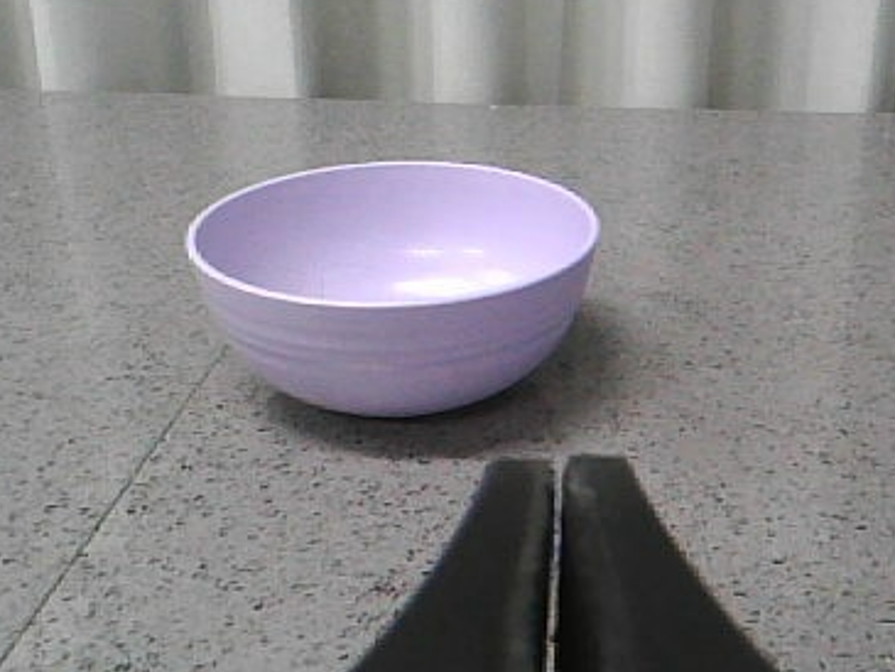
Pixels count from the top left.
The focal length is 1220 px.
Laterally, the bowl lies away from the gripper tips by 0.030 m to the left.
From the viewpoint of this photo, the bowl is 0.342 m away.
